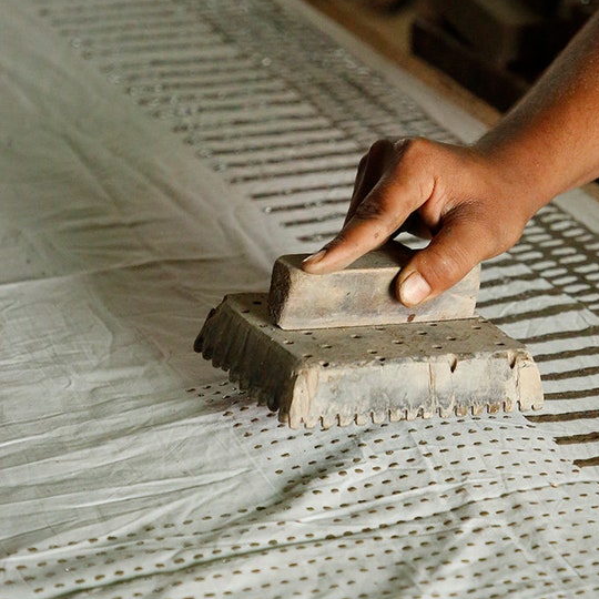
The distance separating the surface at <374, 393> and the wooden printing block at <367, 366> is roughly 0.02 metres.
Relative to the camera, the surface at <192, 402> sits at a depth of 1.43 metres.
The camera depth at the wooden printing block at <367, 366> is 1.37 metres.
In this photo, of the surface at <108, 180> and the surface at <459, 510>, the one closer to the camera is the surface at <459, 510>.
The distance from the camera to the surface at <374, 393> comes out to 1.38 metres.
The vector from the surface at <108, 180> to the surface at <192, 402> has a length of 0.34 metres.
